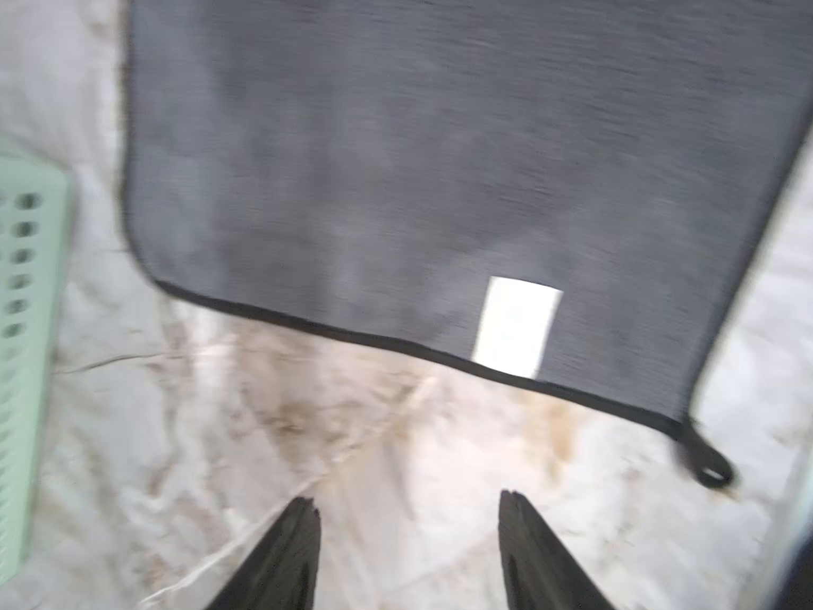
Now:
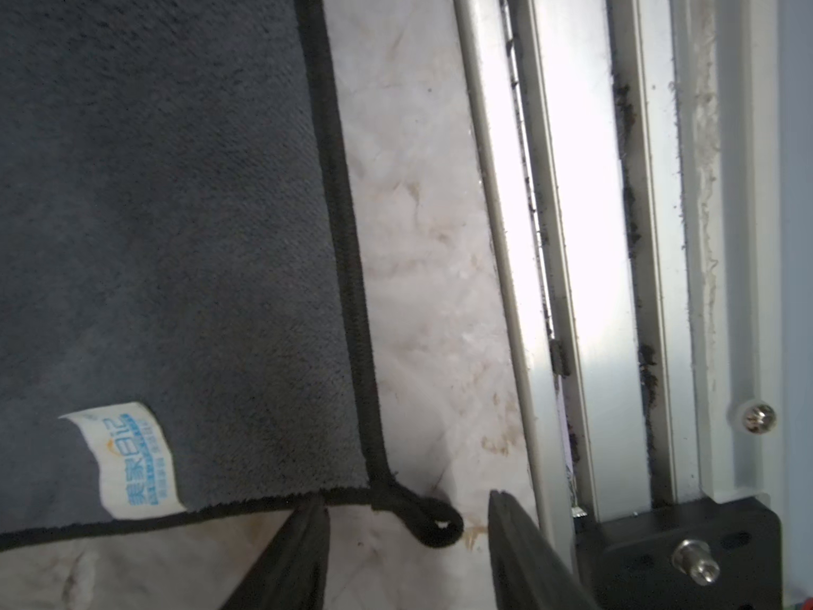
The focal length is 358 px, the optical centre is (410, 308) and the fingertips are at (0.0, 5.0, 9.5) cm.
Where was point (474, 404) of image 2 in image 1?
[783, 398]
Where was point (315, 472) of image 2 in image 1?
[641, 393]
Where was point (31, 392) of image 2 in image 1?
[478, 253]
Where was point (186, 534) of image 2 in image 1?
[504, 393]
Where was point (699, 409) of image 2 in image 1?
out of view
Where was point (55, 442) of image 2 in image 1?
[471, 293]
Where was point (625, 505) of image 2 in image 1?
out of view
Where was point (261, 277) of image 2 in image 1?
[684, 237]
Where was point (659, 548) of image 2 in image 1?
out of view
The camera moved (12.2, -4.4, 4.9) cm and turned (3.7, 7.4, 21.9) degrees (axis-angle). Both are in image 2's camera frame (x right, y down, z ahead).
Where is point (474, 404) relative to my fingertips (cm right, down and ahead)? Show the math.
In image 1: (783, 398)
Lens distortion: small
Without the rotation = (783, 398) rotated by (-3.7, -7.4, -21.9) degrees = (709, 288)
Parallax in x = 709 - 474 = 235 px
Pixels from centre = 709 - 410 = 299 px
Depth = (focal length * move right - pixels from centre * move ahead) / parallax = (358 * 12.2 - 299 * 4.9) / 235 = (4367.6 - 1465.1) / 235 = 2902.5 / 235 = 12.4 cm
Right of the camera: about 2.2 cm
Down from the camera: about 3.1 cm
From the fingertips = (right, down, depth) - fingertips = (2.2, 3.1, 12.4) - (0.0, 5.0, 9.5) = (2.2, -1.9, 2.9) cm
Would the fingertips close on that exact spot? no
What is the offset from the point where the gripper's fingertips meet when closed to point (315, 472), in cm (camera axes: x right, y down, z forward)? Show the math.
In image 1: (641, 393)
Lens distortion: small
Without the rotation = (641, 393) rotated by (-3.7, -7.4, -21.9) degrees = (601, 331)
Parallax in x = 601 - 315 = 286 px
Pixels from centre = 601 - 410 = 191 px
Depth = (focal length * move right - pixels from centre * move ahead) / parallax = (358 * 12.2 - 191 * 4.9) / 286 = (4367.6 - 935.9) / 286 = 3431.7 / 286 = 12.0 cm
Right of the camera: about -3.2 cm
Down from the camera: about 5.1 cm
From the fingertips = (right, down, depth) - fingertips = (-3.2, 5.1, 12.0) - (0.0, 5.0, 9.5) = (-3.2, 0.1, 2.5) cm
Would the fingertips close on that exact spot? no
